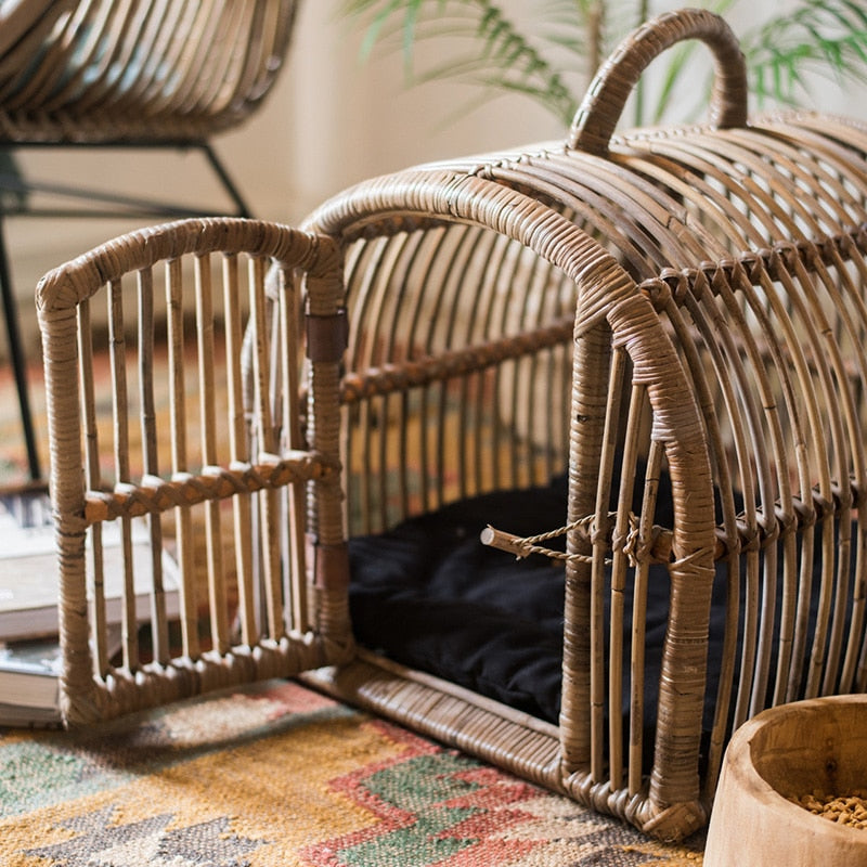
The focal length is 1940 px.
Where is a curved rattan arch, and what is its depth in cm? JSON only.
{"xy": [584, 457], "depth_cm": 115.4}
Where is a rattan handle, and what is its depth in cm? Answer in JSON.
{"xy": [642, 56], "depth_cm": 125.7}
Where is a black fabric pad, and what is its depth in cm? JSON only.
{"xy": [501, 603], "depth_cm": 138.9}
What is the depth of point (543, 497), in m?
1.585
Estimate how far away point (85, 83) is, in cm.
159.6
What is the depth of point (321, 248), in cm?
128.1
